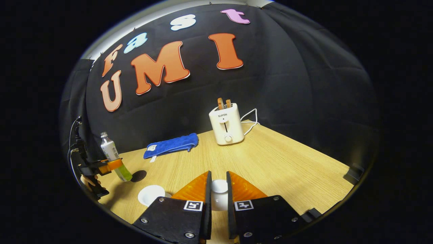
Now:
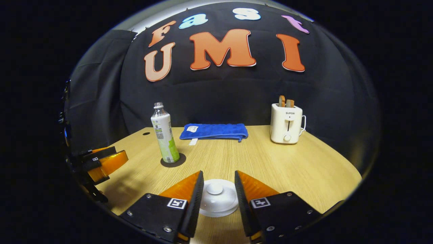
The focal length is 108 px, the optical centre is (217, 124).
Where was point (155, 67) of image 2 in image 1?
[110, 98]
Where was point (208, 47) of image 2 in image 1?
[146, 69]
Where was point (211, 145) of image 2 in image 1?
[166, 159]
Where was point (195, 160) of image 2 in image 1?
[152, 174]
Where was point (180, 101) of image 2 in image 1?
[136, 124]
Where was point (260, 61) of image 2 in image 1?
[194, 70]
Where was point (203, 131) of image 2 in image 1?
[159, 149]
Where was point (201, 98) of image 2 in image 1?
[152, 118]
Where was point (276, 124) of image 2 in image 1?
[214, 129]
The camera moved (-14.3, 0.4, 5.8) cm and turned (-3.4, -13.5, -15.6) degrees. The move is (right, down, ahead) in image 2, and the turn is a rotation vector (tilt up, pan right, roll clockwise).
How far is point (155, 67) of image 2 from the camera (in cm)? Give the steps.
Match in image 1: (110, 98)
Lens distortion: too large to triangulate
Depth by eye ≈ 58.9 cm
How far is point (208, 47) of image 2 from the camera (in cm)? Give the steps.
Match in image 1: (146, 69)
Lens distortion: too large to triangulate
Depth by eye ≈ 49.1 cm
